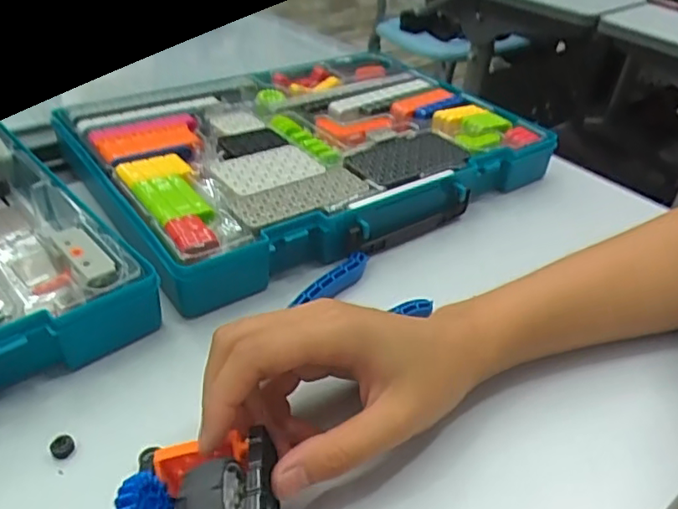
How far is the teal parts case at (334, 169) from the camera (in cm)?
51.0
